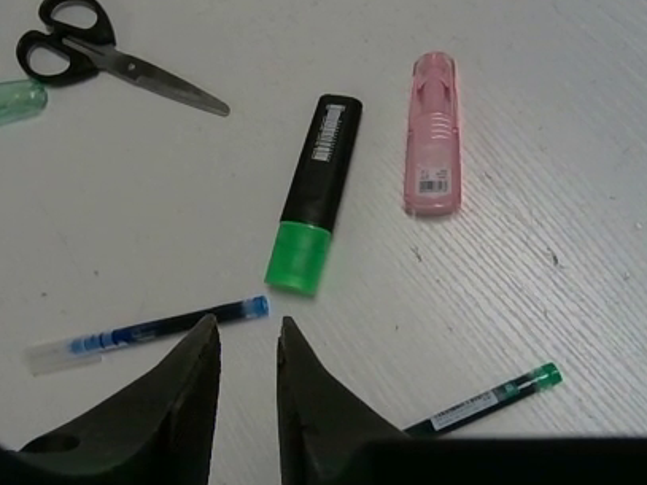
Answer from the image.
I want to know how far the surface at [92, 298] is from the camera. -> about 34.0 cm
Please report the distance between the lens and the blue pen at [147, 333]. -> about 32.1 cm
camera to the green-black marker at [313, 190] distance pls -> about 31.4 cm
